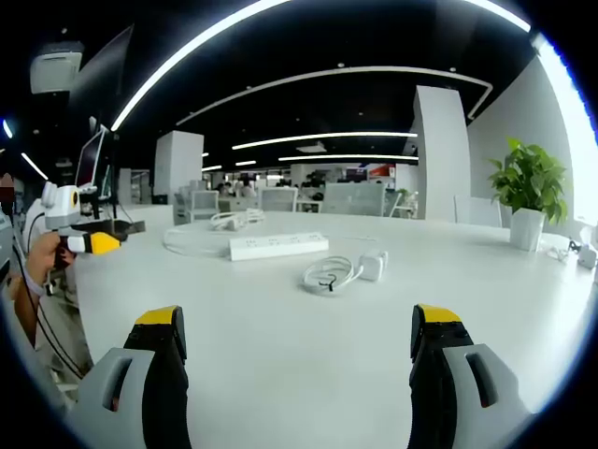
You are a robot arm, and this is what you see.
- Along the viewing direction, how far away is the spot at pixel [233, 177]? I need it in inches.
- approximately 199.3 in
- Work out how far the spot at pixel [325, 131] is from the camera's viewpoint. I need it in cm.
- approximately 431.3 cm
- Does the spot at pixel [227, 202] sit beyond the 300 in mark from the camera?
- no
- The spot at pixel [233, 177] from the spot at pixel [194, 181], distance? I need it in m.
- approximately 1.502 m
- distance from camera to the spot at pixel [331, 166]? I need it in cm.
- approximately 481.0 cm
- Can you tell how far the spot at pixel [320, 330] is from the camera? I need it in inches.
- approximately 6.4 in
